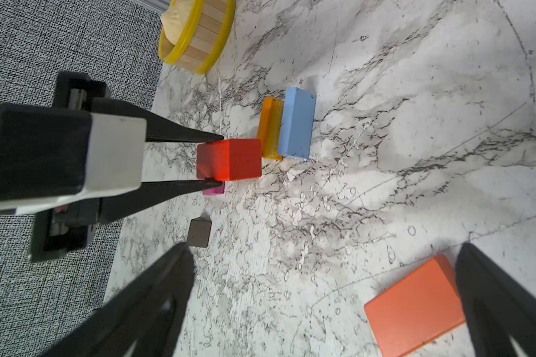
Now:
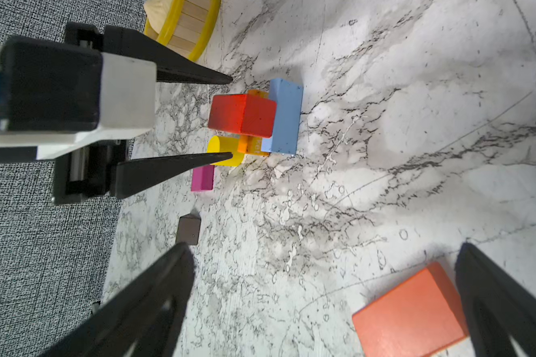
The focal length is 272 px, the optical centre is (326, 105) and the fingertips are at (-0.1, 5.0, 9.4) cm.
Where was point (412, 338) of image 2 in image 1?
[419, 325]
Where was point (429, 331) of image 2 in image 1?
[434, 317]
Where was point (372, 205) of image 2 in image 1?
[382, 204]
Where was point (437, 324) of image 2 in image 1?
[442, 311]
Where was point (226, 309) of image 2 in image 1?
[236, 308]
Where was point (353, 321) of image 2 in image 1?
[365, 311]
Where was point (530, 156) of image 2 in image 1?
[525, 158]
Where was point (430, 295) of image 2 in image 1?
[436, 284]
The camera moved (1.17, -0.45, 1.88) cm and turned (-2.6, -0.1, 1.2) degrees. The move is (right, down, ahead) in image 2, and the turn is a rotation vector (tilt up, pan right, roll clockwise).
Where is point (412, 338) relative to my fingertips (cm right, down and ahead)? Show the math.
Match in image 1: (419, 325)
Lens distortion: small
Without the rotation = (419, 325) rotated by (2.6, 0.1, -1.2) degrees = (421, 304)
Shift in y = 304 - 338 = -34 px
Pixels from centre = 304 - 105 = 199 px
Depth = (focal length * move down - pixels from centre * move ahead) / shift = (272 * (-0.45) - 199 * 1.88) / (-34) = (-122.4 - 374.12) / (-34) = -496.52 / (-34) = 14.6 cm
Right of the camera ≈ 4.7 cm
Down from the camera ≈ 11.8 cm
Offset = (right, down, depth) - fingertips = (4.7, 11.8, 14.6) - (-0.1, 5.0, 9.4) = (4.8, 6.8, 5.2) cm
Would closing now pinch that exact spot? no
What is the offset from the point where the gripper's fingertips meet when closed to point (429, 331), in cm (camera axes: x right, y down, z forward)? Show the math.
Match in image 1: (434, 317)
Lens distortion: small
Without the rotation = (434, 317) rotated by (2.6, 0.1, -1.2) degrees = (435, 296)
Shift in y = 296 - 331 = -35 px
Pixels from centre = 296 - 105 = 191 px
Depth = (focal length * move down - pixels from centre * move ahead) / shift = (272 * (-0.45) - 191 * 1.88) / (-35) = (-122.4 - 359.08) / (-35) = -481.48 / (-35) = 13.8 cm
Right of the camera ≈ 5.2 cm
Down from the camera ≈ 10.8 cm
Offset = (right, down, depth) - fingertips = (5.2, 10.8, 13.8) - (-0.1, 5.0, 9.4) = (5.3, 5.8, 4.4) cm
Would closing now pinch that exact spot? no
